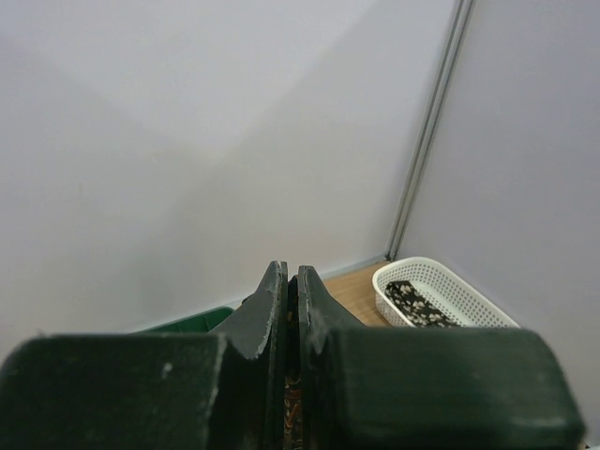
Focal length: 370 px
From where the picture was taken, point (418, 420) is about 29 mm away.
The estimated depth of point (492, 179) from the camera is 850 mm.
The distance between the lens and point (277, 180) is 827 mm.
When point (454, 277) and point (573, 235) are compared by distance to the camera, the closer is point (573, 235).
